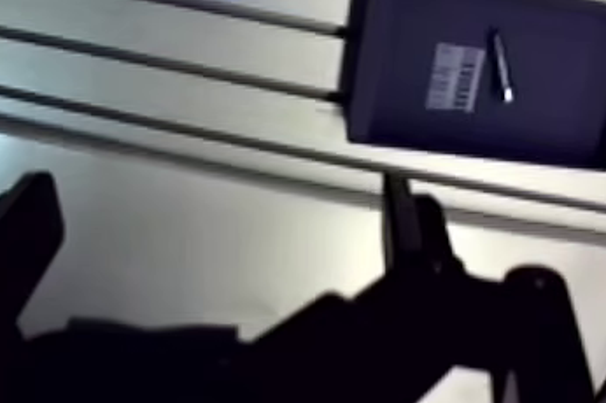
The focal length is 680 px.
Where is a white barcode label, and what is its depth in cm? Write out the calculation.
Pixel: (459, 60)
Endpoints: (449, 109), (461, 45)
Size in pixels = √((461 - 449)² + (109 - 45)²) = 65 px
Real size ≈ 4.9 cm
Depth = focal length × real size / size in pixels = 680 × 4.9 / 65 = 51.3 cm
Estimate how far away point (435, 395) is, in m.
0.607
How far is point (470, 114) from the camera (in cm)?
50.0
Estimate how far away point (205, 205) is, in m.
0.524
